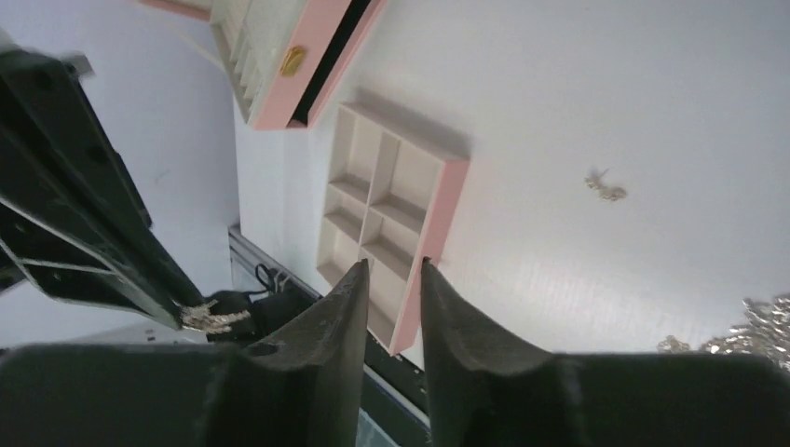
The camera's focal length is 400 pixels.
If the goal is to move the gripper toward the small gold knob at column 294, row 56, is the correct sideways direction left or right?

Left

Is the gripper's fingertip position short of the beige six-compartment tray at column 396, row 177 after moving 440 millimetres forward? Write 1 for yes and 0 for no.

0

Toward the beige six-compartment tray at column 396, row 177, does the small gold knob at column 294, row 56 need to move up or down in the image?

Down

